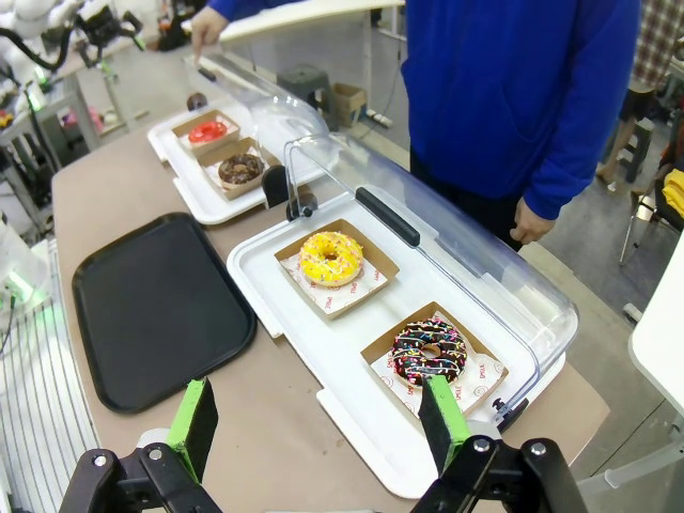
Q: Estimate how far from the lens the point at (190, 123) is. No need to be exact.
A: 88 cm
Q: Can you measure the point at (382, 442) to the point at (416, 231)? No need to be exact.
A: 25 cm
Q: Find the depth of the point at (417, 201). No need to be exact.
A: 42 cm
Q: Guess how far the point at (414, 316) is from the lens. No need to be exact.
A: 49 cm
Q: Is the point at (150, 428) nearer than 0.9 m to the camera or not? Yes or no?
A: yes
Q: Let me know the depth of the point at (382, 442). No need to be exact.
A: 42 cm
